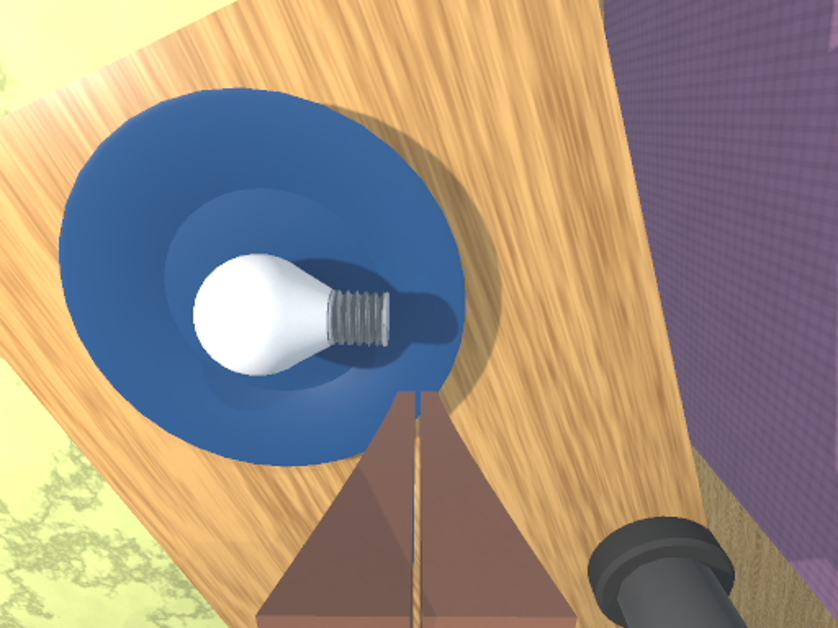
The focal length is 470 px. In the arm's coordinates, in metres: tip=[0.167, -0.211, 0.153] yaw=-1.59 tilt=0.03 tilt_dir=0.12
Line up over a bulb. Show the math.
Bulb: pixel (280, 316)
Spot straight below the gripper: (419, 244)
Offset right in the picture ≈ -0.057 m
Offset up in the picture ≈ -0.019 m
Picture right, in the arm's axes = (cos(yaw), sin(yaw)) = (cos(-1.59), sin(-1.59)) = (-0.019, -1.000)
Picture up, in the arm's axes = (-sin(yaw), cos(yaw)) = (1.000, -0.019)
Move = offset right × picture right + offset up × picture up = -0.057 × (-0.019, -1.000) + (-0.019) × (1.000, -0.019) = (-0.018, 0.057) m
Target = tip + move = (0.167, -0.211) + (-0.018, 0.057) = (0.149, -0.154) m
Distance to move = √((-0.018)² + 0.057²) = 0.060 m
Lined up before the move (within 0.02 m)? 0.060 ≥ 0.02, so no
